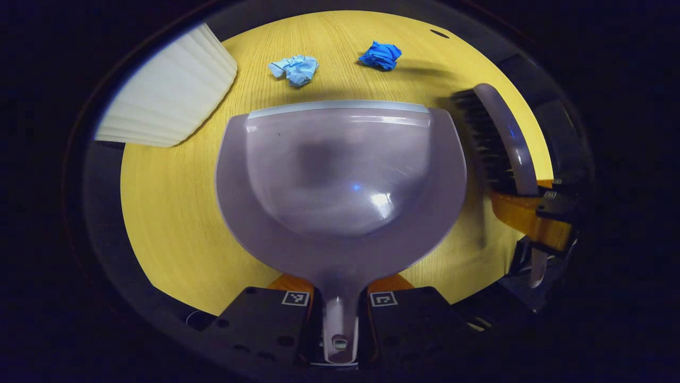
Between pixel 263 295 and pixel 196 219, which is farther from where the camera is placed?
pixel 196 219

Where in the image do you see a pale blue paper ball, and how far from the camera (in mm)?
(295, 69), 126 mm

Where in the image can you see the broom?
[502, 141]

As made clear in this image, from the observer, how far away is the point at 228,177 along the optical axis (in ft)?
0.41

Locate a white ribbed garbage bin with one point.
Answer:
(167, 103)

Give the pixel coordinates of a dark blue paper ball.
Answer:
(381,55)

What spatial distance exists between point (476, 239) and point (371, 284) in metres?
0.18

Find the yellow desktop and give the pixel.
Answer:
(170, 202)

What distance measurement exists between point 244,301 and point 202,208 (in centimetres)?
15.0

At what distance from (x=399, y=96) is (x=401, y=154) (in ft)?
0.31

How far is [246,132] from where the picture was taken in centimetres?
14.0

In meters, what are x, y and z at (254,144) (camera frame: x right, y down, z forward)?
(-0.083, -0.053, 0.143)

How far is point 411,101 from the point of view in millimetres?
163

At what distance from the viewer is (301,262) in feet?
0.37

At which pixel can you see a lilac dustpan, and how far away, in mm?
(340, 180), 146 mm

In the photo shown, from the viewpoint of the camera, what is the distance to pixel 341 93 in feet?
0.52

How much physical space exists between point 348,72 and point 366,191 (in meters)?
0.17

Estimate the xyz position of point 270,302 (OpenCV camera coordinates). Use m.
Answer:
(-0.036, 0.065, 0.065)

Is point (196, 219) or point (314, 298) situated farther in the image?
point (196, 219)

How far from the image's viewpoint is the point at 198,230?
0.15m

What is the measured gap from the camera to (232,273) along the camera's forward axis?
0.15 meters

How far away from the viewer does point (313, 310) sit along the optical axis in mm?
68
